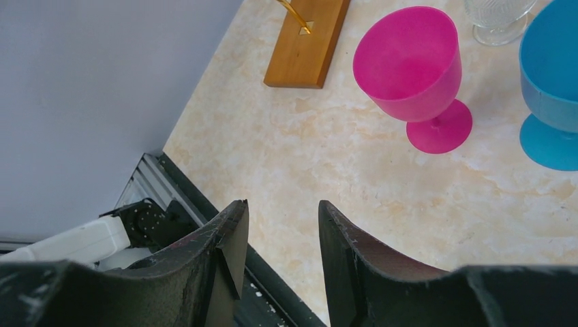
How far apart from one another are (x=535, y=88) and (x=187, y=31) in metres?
0.688

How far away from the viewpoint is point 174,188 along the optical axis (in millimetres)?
646

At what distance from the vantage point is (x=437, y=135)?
0.358m

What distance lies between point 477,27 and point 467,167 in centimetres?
18.3

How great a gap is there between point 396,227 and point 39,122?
689mm

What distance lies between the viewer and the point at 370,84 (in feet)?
0.859

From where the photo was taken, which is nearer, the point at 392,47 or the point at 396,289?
the point at 396,289

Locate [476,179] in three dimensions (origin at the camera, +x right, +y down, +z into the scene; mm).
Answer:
(208, 16, 326)

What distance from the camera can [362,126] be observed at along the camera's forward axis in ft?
1.393

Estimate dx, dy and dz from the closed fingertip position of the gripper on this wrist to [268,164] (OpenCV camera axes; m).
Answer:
(-0.032, -0.022, 0.360)

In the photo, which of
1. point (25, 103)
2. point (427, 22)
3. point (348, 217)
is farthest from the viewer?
point (25, 103)

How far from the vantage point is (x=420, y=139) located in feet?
1.214

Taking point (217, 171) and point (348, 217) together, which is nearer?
point (348, 217)

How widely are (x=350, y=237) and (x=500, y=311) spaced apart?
2.55 inches

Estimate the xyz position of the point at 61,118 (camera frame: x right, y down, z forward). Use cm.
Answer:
(-47.2, -9.7, 60.4)

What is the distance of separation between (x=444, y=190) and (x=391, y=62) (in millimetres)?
164

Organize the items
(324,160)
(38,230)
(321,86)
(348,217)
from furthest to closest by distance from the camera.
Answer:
(38,230), (321,86), (324,160), (348,217)

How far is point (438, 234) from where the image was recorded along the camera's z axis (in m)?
0.333

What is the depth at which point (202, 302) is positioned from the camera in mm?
72

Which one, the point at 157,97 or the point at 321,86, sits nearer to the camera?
the point at 321,86

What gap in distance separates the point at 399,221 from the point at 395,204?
0.021m

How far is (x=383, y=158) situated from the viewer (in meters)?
0.394

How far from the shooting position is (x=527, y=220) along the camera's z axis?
11.47 inches

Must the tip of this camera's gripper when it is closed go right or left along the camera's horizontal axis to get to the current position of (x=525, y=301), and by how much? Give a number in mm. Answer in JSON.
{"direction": "right", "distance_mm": 29}

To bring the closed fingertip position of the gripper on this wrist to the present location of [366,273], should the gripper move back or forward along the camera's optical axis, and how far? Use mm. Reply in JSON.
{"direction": "back", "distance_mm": 85}

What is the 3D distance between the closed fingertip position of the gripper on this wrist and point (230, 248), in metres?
0.050

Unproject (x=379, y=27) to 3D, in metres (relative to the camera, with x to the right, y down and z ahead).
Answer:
(0.080, -0.122, 0.258)
